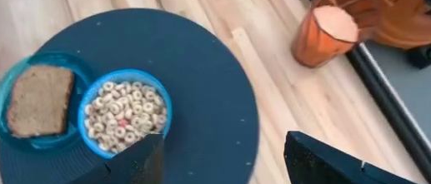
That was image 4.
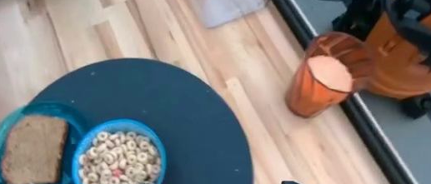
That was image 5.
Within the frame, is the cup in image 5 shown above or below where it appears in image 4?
below

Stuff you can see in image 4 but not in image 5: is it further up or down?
down

